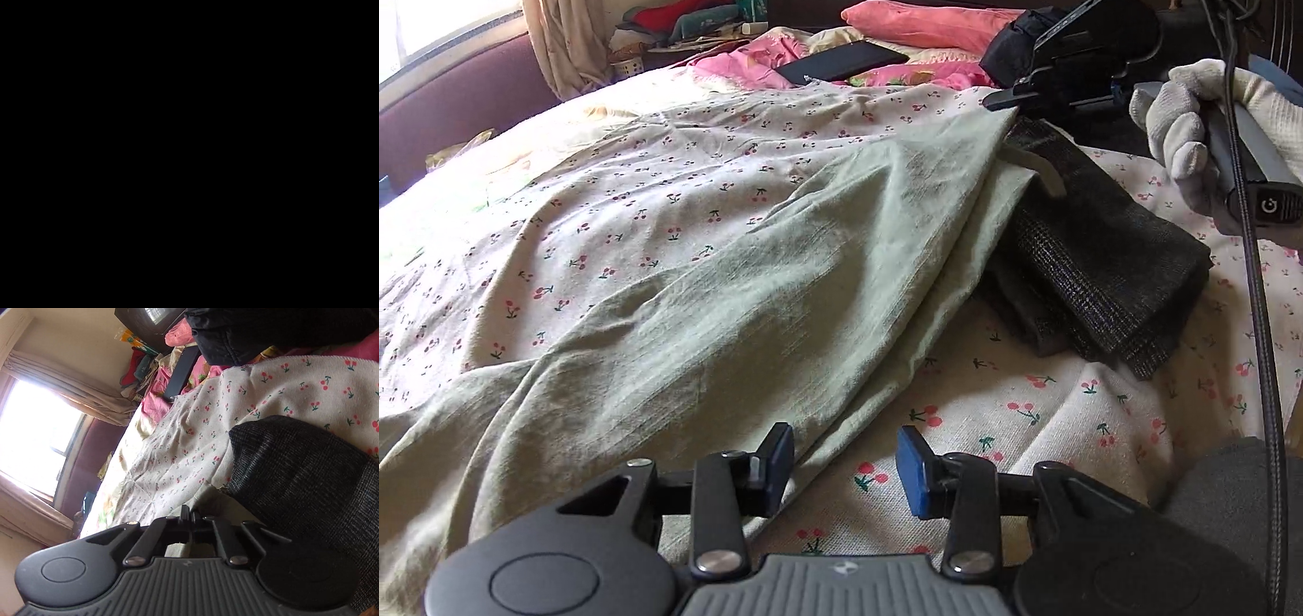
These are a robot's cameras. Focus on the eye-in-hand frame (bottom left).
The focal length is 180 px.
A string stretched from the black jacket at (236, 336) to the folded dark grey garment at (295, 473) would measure 16.0 centimetres.
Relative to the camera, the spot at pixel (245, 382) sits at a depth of 21.2 centimetres.
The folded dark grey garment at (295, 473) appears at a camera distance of 12.8 centimetres.
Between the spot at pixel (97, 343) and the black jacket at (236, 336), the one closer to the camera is the black jacket at (236, 336).
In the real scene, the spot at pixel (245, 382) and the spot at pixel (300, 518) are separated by 18.4 centimetres, point to point.
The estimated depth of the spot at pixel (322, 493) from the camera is 11.1 centimetres.
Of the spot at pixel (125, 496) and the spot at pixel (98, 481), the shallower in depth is the spot at pixel (125, 496).
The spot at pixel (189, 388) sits 50.6 centimetres from the camera.
